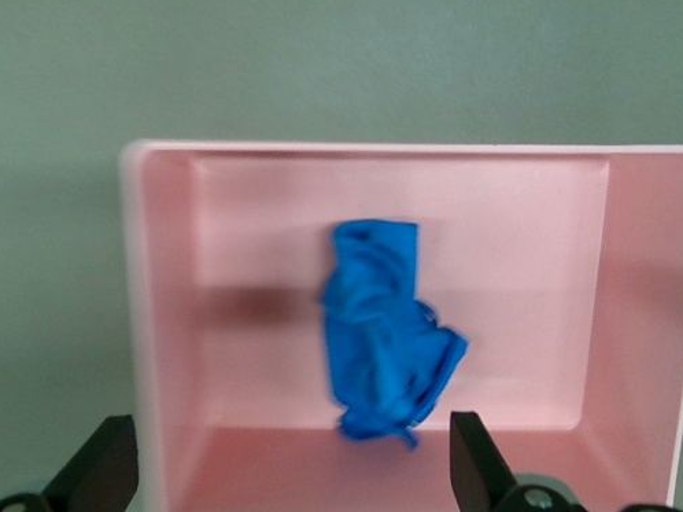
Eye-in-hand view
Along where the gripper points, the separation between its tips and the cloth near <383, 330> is seventeen centimetres.
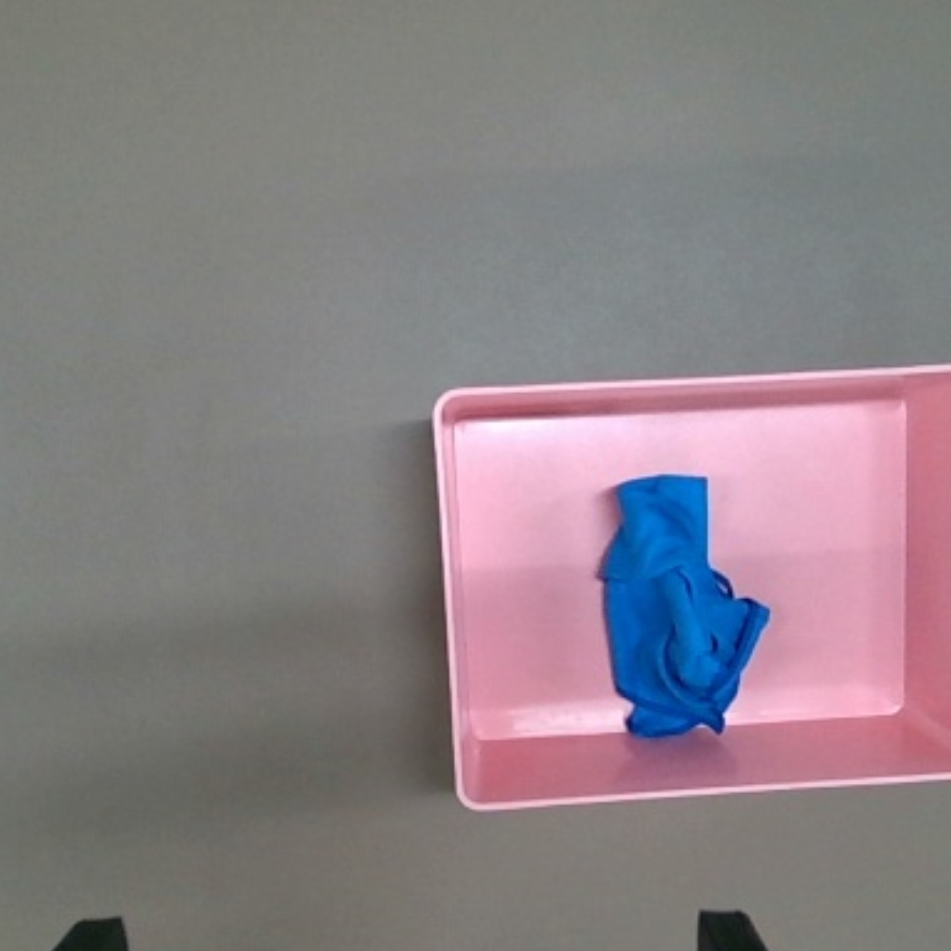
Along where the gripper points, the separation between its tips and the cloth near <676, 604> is forty-one centimetres.
